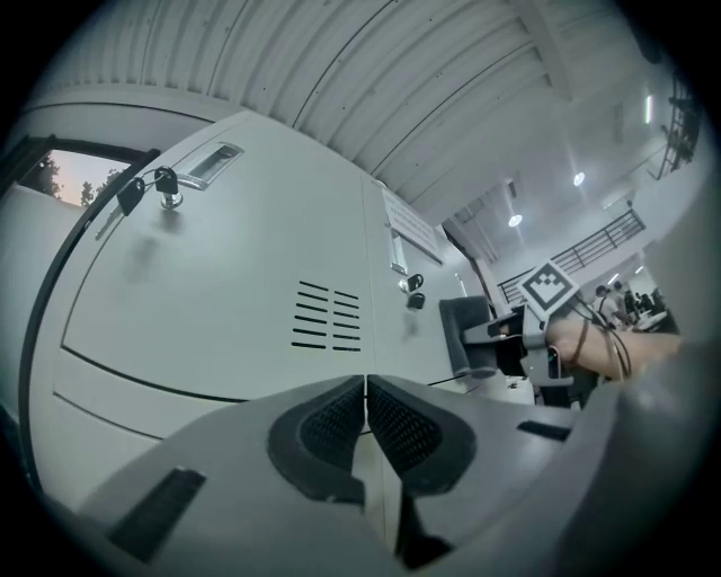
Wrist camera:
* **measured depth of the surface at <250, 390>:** 3.6 inches
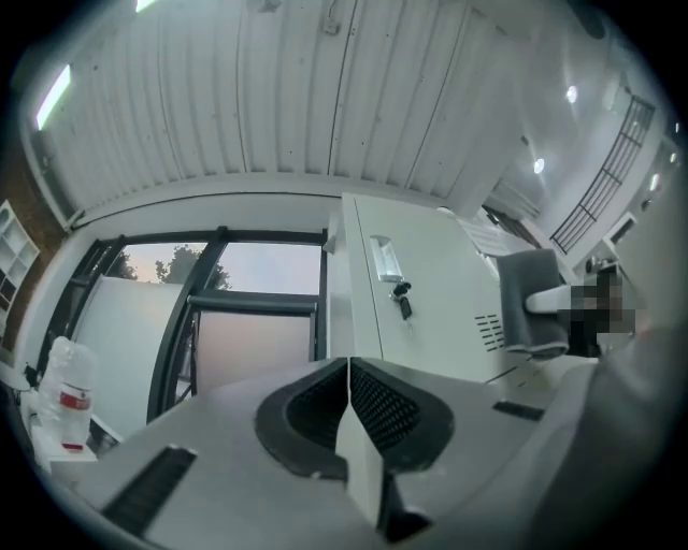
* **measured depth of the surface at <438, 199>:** 56.0 inches
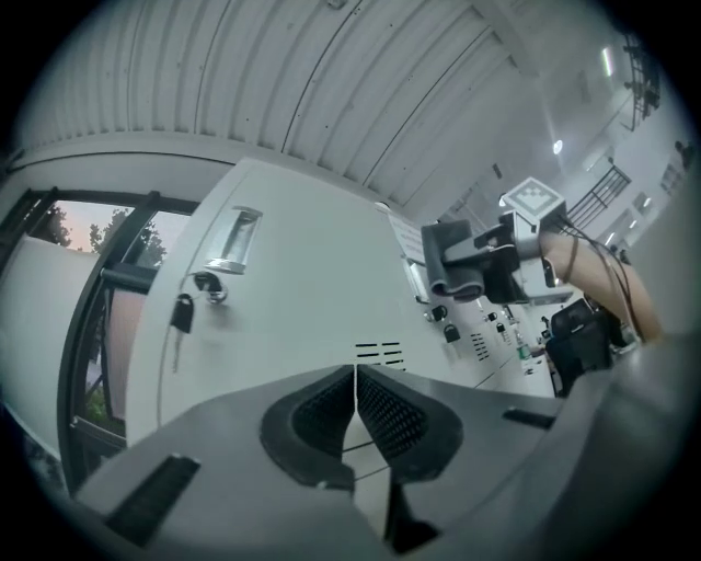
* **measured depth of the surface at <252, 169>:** 9.8 inches
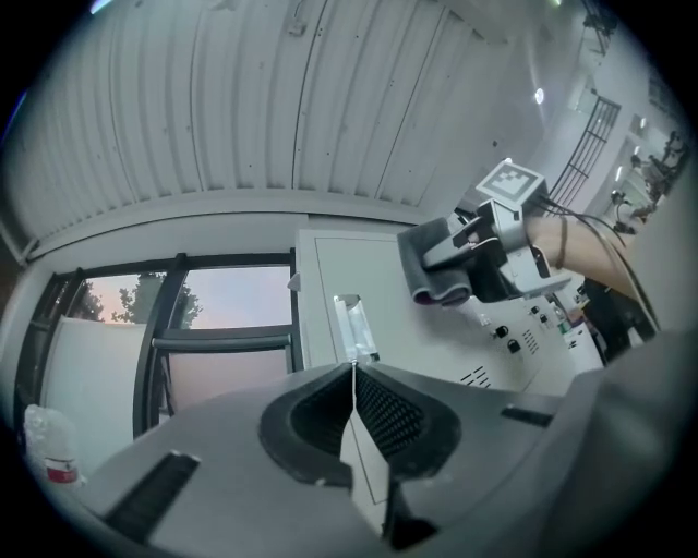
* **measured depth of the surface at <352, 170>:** 46.6 inches
